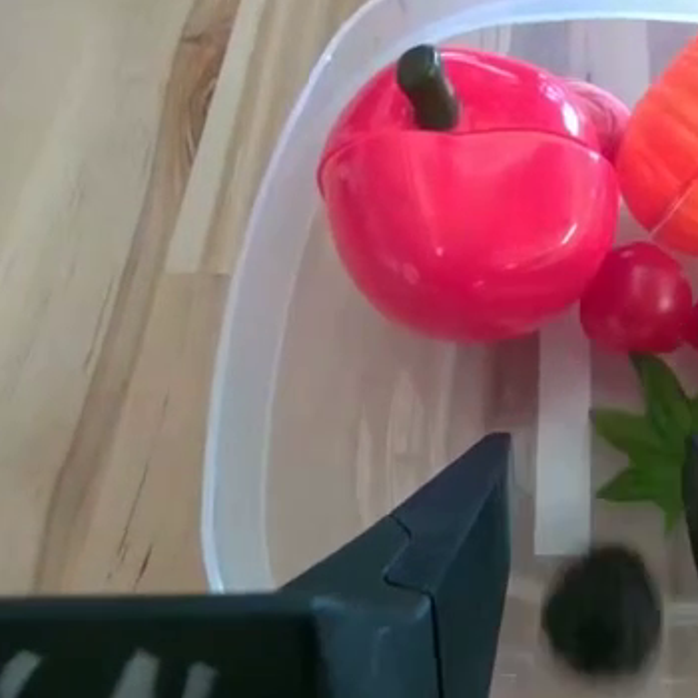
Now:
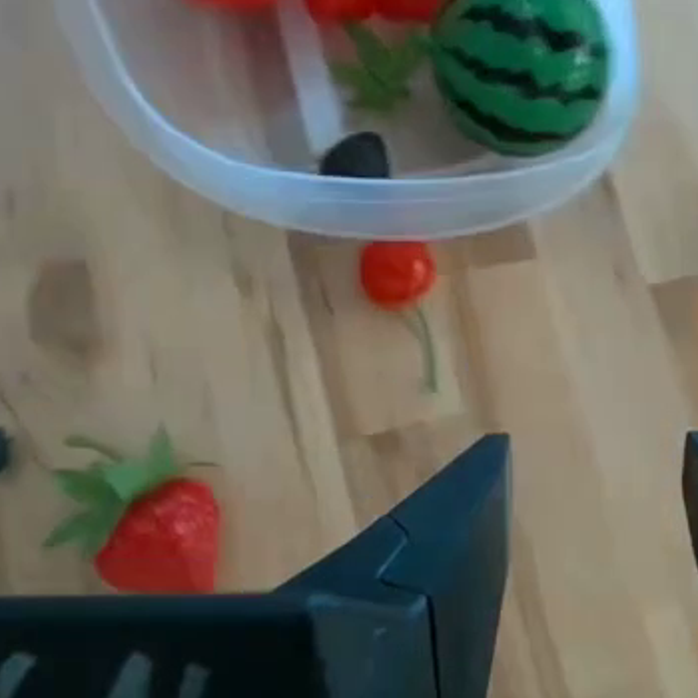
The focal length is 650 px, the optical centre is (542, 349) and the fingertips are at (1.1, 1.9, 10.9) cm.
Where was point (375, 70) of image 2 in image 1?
[664, 427]
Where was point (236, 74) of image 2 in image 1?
[462, 421]
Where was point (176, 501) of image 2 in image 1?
out of view
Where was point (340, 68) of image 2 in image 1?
[609, 426]
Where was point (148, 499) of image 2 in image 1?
out of view
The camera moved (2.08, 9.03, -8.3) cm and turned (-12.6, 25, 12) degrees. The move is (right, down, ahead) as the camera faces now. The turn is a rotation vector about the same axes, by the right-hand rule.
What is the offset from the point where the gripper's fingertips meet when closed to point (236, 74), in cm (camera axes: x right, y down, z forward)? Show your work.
In image 1: (462, 421)
Lens distortion: small
With the camera's turn undone = (462, 421) rotated by (12.6, -25, -12) degrees = (142, 327)
Parallax in y = 327 - 74 = 253 px
Pixels from centre = 327 - 349 = -22 px
Depth = (focal length · move down - pixels from centre · move ahead) / parallax = (650 · 9.03 - (-22) · (-8.3)) / 253 = (5869.5 - 182.6) / 253 = 5686.9 / 253 = 22.5 cm
Right of the camera = (x - centre x) · depth / focal length = (236 - 542) · 22.5 / 650 = -10.6 cm
Down from the camera = (y - centre y) · depth / focal length = (74 - 349) · 22.5 / 650 = -9.5 cm
Offset = (right, down, depth) - fingertips = (-10.6, -9.5, 22.5) - (1.1, 1.9, 10.9) = (-11.7, -11.4, 11.6) cm
Between the fingers? no
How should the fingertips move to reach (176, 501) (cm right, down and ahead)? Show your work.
In image 1: out of view, so can't triangulate
Estimated depth ≈ 17.0 cm
Right of the camera = (x - centre x) · depth / focal length = (176 - 542) · 17.0 / 650 = -9.6 cm
Down from the camera = (y - centre y) · depth / focal length = (501 - 349) · 17.0 / 650 = 4.0 cm
Offset = (right, down, depth) - fingertips = (-9.6, 4.0, 17.0) - (1.1, 1.9, 10.9) = (-10.7, 2.1, 6.1) cm
Between the fingers? no
